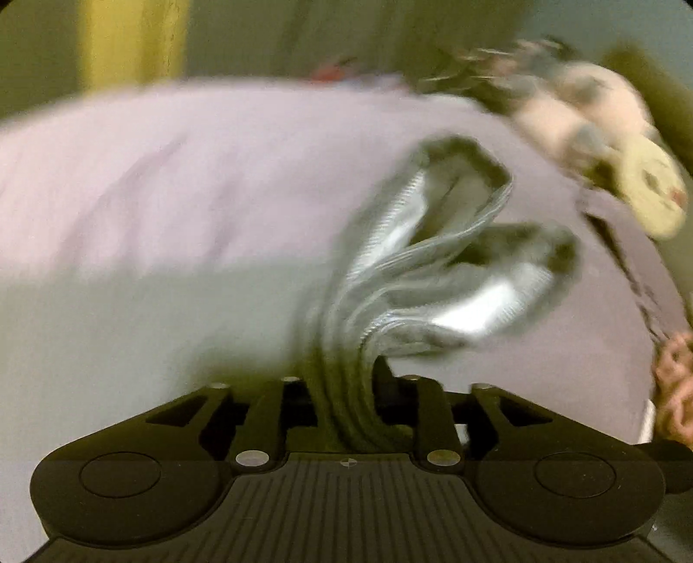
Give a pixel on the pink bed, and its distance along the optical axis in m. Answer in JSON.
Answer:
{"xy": [173, 173], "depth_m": 0.285}

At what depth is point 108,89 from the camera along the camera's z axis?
71.1 cm

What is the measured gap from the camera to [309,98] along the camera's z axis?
0.464 metres

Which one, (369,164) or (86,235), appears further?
(369,164)

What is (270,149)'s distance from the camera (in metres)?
0.352

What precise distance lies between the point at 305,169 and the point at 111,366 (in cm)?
28.8

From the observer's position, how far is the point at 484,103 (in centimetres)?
106.1

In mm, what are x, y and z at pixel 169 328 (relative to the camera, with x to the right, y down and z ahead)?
(-116, 25, 186)

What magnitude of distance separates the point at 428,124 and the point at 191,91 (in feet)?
1.396

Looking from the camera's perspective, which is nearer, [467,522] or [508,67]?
[467,522]

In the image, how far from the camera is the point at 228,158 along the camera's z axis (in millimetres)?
322

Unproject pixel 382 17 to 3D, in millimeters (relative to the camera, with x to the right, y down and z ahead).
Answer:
(144, -1084, 935)

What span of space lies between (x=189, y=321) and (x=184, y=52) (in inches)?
43.07

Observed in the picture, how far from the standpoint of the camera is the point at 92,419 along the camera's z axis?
13.6 centimetres

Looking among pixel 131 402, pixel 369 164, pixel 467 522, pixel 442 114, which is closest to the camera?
pixel 467 522

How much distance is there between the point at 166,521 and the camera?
4.0 cm

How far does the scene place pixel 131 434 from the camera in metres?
0.060

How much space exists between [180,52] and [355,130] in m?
0.860
